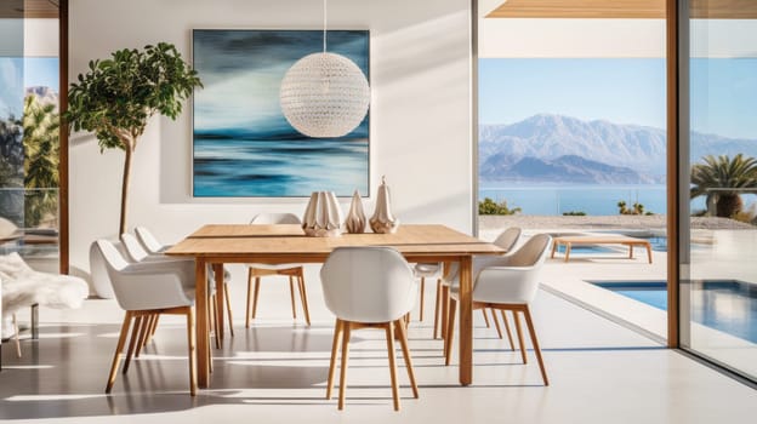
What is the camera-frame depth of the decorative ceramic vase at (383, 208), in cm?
468.8
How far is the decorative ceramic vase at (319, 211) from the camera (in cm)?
446.5
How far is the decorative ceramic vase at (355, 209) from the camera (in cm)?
472.3
